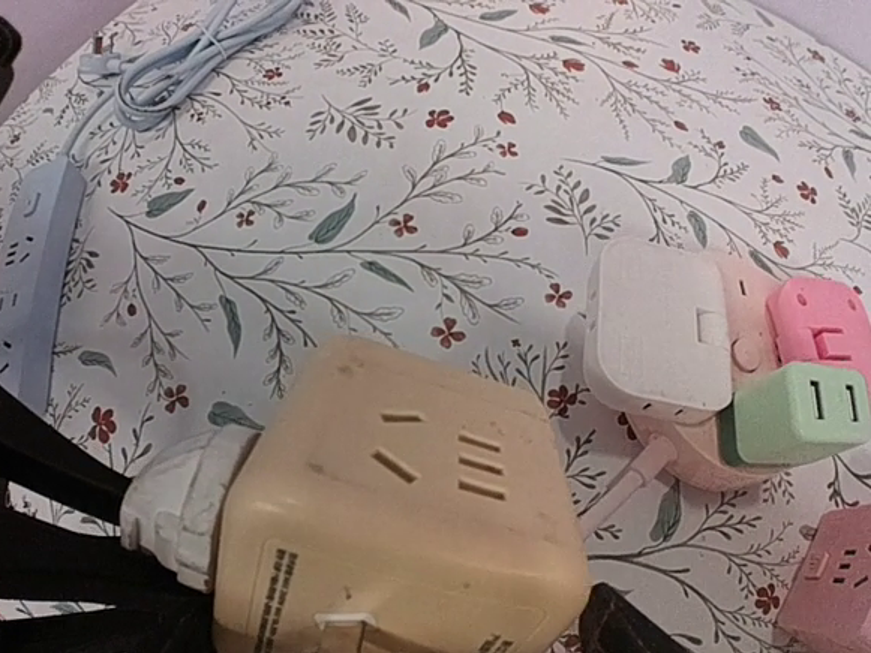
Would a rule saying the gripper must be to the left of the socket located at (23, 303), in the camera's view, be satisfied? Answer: no
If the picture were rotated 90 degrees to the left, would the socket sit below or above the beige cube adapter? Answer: below
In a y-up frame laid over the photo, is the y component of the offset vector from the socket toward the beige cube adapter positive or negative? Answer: negative
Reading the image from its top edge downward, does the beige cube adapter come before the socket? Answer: no
